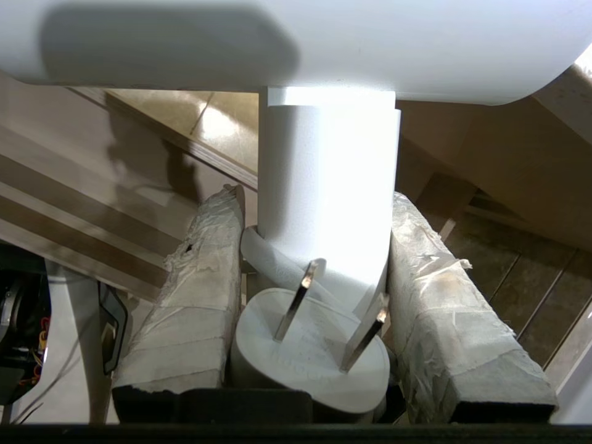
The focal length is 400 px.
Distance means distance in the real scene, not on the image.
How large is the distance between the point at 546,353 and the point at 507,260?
0.177 m

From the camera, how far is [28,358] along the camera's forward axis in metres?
0.741

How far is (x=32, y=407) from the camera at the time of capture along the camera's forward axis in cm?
73.8

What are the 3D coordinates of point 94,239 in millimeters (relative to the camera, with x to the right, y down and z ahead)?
(-271, 24, 518)

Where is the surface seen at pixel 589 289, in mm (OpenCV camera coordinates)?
(412, 95, 570)

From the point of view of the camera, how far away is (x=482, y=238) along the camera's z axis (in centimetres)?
79.1

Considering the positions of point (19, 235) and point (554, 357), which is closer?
point (19, 235)

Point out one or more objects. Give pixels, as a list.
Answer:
- two-pronged plug [312,364]
- white hair dryer [328,179]

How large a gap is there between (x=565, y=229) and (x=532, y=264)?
14.8cm

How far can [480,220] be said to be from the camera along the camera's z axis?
2.713ft

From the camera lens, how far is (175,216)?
630 mm

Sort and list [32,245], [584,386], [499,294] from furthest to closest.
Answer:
1. [499,294]
2. [584,386]
3. [32,245]

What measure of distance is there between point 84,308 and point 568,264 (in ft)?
2.750

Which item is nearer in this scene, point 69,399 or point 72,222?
point 72,222

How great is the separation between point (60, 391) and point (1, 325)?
0.166m

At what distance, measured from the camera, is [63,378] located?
72.7 cm

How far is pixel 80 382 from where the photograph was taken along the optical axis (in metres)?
0.741

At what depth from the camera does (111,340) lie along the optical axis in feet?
2.577
